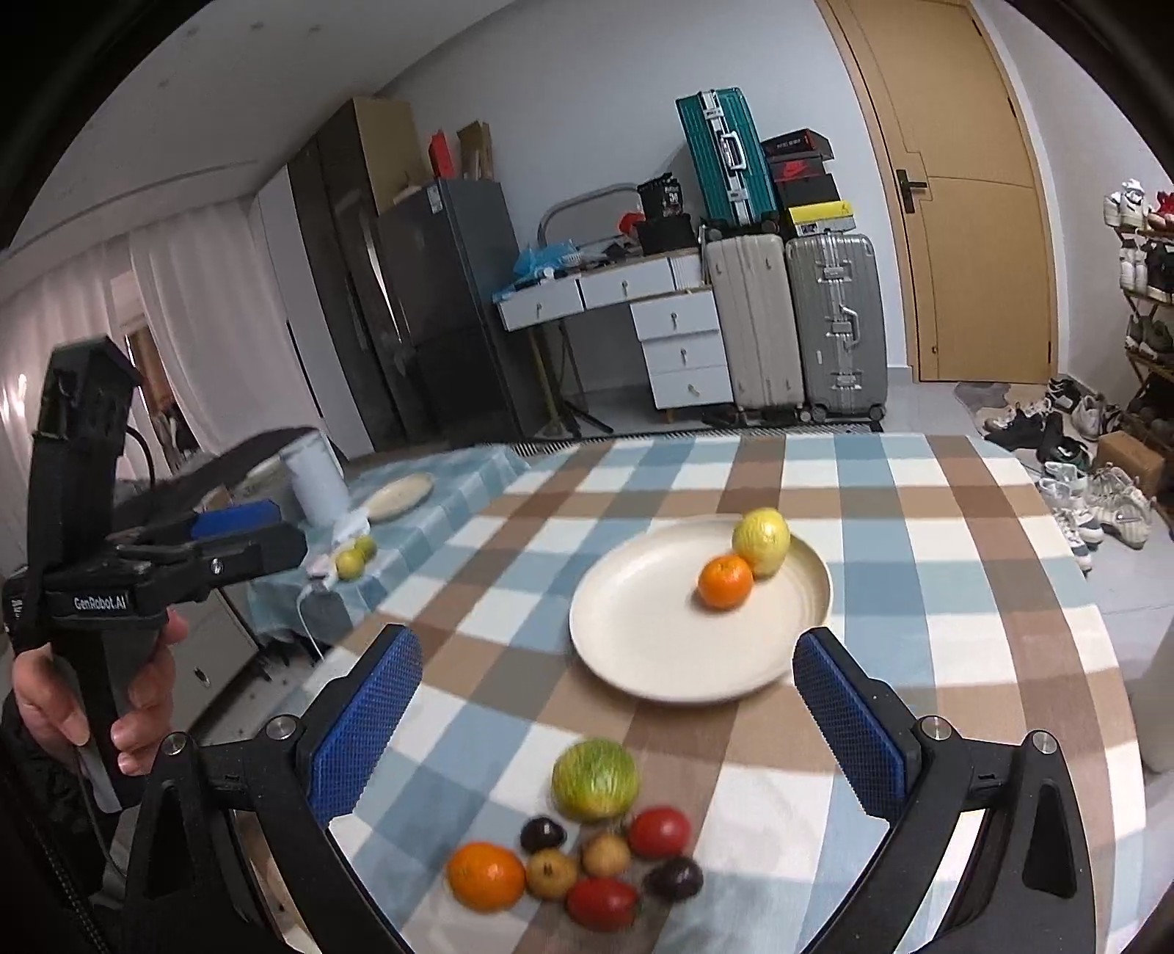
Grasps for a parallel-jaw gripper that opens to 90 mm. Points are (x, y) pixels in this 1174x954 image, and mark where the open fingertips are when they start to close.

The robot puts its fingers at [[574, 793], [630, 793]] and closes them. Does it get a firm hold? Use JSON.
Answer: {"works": false, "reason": "too_narrow"}

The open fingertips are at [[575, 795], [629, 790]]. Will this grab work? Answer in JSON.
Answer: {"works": false, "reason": "too_narrow"}

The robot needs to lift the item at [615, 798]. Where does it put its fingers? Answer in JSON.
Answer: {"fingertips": [[549, 819], [654, 760]]}

